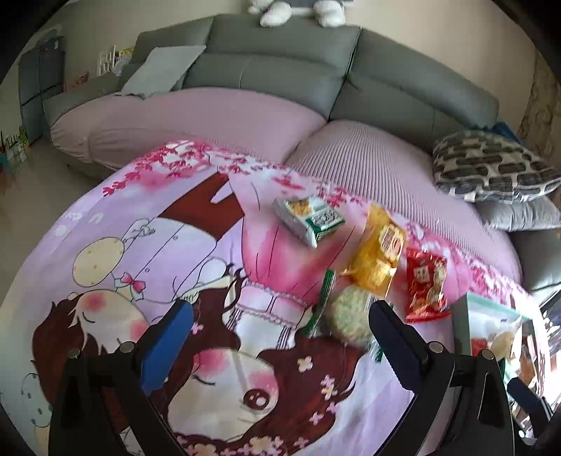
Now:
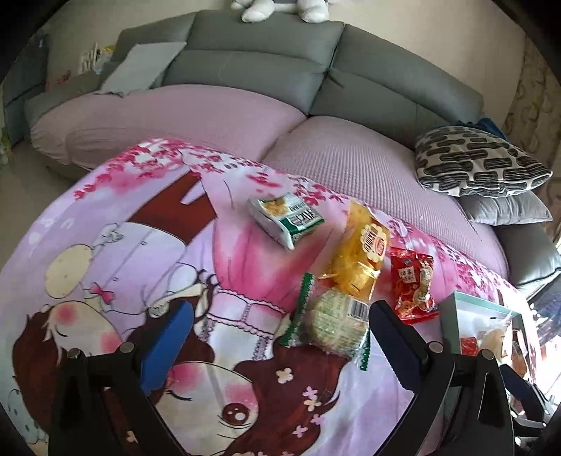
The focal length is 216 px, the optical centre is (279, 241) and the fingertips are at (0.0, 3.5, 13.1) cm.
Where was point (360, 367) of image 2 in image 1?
[375, 358]
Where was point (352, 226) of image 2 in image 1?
[371, 227]
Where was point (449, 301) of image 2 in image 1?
[461, 302]
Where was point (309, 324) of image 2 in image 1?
[330, 317]
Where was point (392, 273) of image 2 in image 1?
[408, 272]
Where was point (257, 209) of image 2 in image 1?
[283, 210]
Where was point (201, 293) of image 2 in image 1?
[230, 284]
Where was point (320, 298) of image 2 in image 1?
[340, 293]
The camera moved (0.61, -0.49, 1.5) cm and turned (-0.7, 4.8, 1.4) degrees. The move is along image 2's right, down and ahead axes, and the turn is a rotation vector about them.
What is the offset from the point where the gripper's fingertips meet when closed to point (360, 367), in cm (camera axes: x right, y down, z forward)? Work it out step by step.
In image 1: (375, 358)
Lens distortion: noticeable, but triangulation still works here
With the camera's turn undone = (375, 358) rotated by (0.7, -4.8, -1.4) degrees = (356, 349)
Shift in y = 349 - 367 = -18 px
Pixels from centre = 349 - 241 = 108 px
Depth = (focal length * move down - pixels from centre * move ahead) / shift = (216 * (-0.49) - 108 * 1.5) / (-18) = (-105.84 - 162) / (-18) = -267.84 / (-18) = 14.9 cm
Right of the camera: about 6.8 cm
Down from the camera: about 10.5 cm
Offset = (right, down, depth) - fingertips = (6.8, 10.5, 14.9) - (0.0, 3.5, 13.1) = (6.8, 7.0, 1.8) cm
Between the fingers? no
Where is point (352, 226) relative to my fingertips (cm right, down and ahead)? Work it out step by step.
In image 1: (371, 227)
Lens distortion: small
With the camera's turn undone = (371, 227) rotated by (0.7, -4.8, -1.4) degrees = (350, 223)
Shift in y = 223 - 226 = -3 px, too small to triangulate
Estimated depth: about 20.2 cm
Right of the camera: about 7.2 cm
Down from the camera: about -1.5 cm
Offset = (right, down, depth) - fingertips = (7.2, -1.5, 20.2) - (0.0, 3.5, 13.1) = (7.2, -5.0, 7.1) cm
Between the fingers? no
